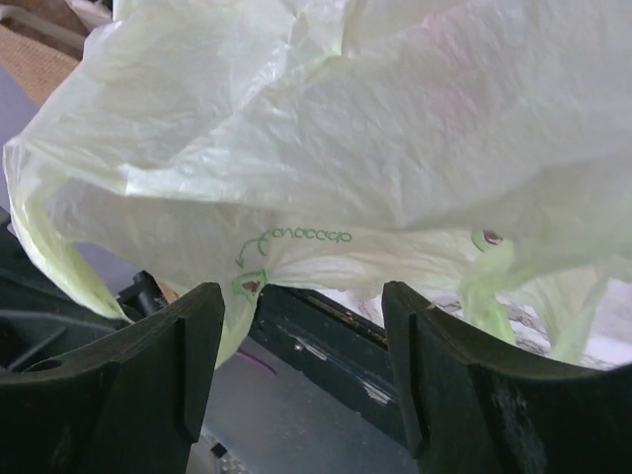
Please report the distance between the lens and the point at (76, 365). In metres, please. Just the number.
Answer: 0.070
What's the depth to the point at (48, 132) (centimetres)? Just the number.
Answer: 15.2
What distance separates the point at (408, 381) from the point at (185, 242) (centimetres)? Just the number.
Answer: 19.6
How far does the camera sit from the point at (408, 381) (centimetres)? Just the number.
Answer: 11.3
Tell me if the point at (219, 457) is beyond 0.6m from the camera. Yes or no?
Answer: Yes.
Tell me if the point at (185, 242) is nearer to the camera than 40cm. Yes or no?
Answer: Yes.
